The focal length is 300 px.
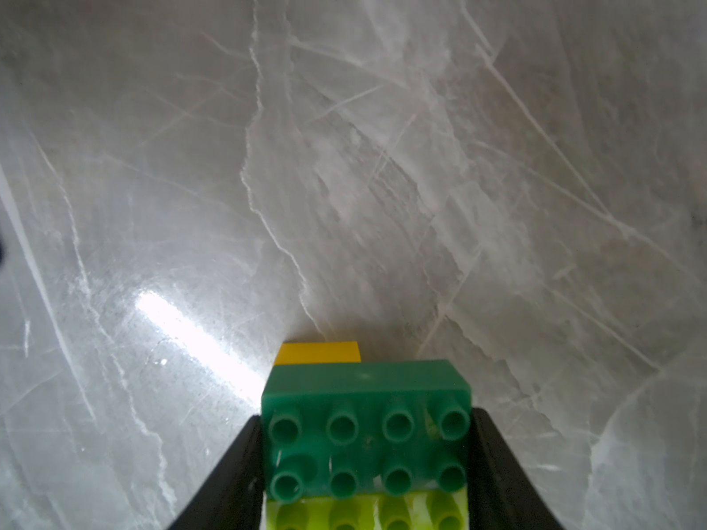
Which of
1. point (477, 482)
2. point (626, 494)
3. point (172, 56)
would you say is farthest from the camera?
point (626, 494)

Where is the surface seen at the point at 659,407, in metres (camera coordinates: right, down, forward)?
(0.141, 0.061, 0.141)

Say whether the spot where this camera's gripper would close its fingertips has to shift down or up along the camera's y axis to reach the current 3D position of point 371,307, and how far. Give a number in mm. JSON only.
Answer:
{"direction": "up", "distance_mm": 34}

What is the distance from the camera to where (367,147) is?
0.387 ft

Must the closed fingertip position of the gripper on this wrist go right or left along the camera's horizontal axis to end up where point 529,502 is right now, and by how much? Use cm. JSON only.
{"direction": "right", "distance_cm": 3.8}

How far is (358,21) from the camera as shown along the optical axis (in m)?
0.112

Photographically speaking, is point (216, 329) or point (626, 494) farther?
point (626, 494)

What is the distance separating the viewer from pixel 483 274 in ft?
0.418

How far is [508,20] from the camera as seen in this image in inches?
4.59

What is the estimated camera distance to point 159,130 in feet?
0.364

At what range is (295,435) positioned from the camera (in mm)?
84

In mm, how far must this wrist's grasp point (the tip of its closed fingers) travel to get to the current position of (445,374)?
36

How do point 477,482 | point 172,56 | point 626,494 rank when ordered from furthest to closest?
point 626,494 > point 172,56 > point 477,482

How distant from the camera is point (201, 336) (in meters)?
0.121

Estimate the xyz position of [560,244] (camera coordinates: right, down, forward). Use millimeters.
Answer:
(88, -8, 129)

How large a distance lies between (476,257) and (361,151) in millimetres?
63

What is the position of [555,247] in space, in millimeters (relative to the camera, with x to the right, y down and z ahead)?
(86, -7, 129)

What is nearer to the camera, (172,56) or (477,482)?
(477,482)

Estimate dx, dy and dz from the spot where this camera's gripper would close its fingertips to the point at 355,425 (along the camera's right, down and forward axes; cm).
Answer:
(0.3, -0.8, -1.2)

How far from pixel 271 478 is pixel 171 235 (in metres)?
0.089

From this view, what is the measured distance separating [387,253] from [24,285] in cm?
14.5

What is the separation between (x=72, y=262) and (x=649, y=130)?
0.239 m

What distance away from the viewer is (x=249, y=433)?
3.28 inches

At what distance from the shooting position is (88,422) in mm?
122

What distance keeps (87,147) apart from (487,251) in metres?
0.162

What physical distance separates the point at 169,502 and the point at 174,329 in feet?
0.242

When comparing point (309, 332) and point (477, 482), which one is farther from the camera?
point (309, 332)
